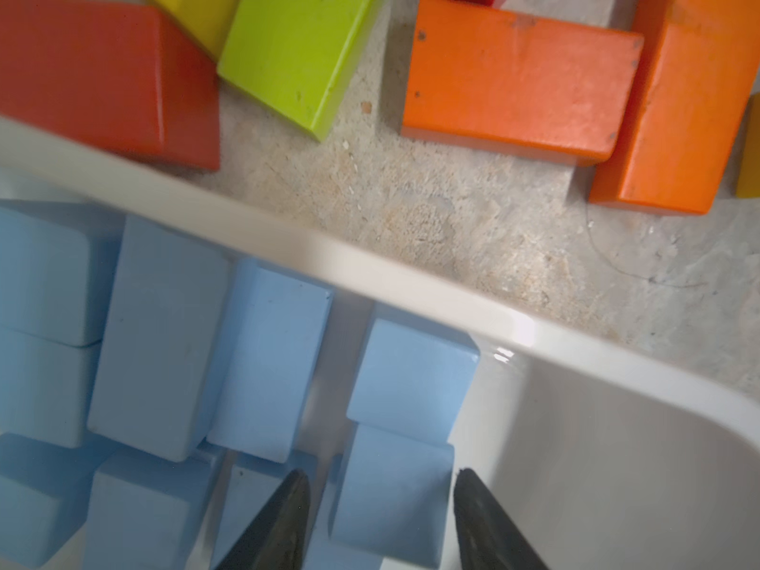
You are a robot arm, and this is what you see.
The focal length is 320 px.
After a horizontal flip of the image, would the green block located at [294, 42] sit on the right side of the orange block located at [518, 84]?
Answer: yes
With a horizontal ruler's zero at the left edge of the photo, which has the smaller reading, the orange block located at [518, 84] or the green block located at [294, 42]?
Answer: the green block
